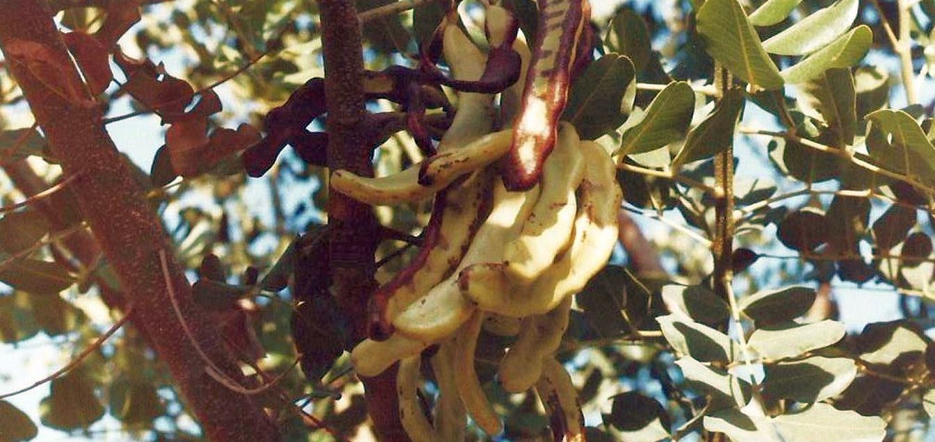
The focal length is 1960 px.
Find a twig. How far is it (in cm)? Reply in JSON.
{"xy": [671, 176], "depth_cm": 99.4}
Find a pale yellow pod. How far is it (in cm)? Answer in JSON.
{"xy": [411, 176], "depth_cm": 83.0}
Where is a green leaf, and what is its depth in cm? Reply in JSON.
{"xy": [794, 338], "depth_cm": 96.1}
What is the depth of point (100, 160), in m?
0.947
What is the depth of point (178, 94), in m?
0.962
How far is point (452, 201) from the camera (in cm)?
83.1
